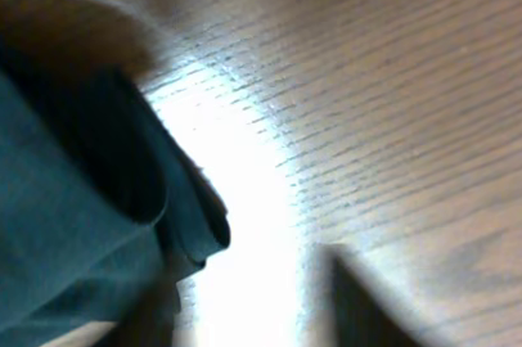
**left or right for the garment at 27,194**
left

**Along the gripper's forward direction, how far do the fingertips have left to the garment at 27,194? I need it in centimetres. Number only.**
2.3

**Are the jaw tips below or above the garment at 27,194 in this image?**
below

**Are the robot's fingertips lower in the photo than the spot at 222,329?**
no

